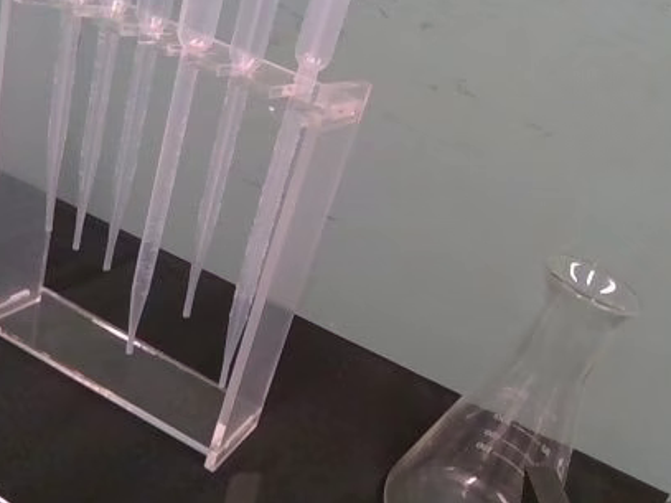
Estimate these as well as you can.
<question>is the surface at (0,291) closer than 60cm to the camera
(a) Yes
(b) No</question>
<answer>(a) Yes</answer>
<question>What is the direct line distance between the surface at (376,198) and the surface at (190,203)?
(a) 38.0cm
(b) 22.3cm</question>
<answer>(b) 22.3cm</answer>
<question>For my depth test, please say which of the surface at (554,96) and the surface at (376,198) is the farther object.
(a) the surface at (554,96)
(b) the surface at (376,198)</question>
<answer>(b) the surface at (376,198)</answer>
